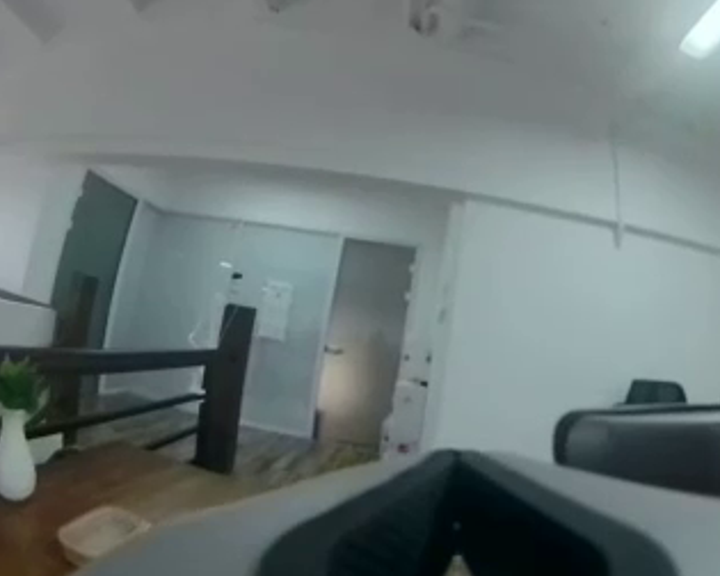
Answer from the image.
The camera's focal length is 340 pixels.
Prompt: Which is further off, the point at (211,138) or the point at (398,209)?
Response: The point at (398,209)

Prompt: For this image, determine the depth of the point at (259,266). Give it in m.
Response: 4.51 m

Prompt: distance from camera to the point at (120,325)? Give it in m.
Response: 4.30 m

Prompt: From the camera's point of view, which is nearer: the point at (686,426) or the point at (620,136)?
Response: The point at (686,426)

Prompt: Where along the depth axis is the point at (339,312), counting from the camera? Give it in m.
Response: 4.37 m

Prompt: dist the point at (686,426) to the point at (259,266)? Give it in m.
Response: 4.66 m

Prompt: Tell me how far it is between the point at (339,312) and the point at (620,136). Give it in m.
Response: 3.55 m

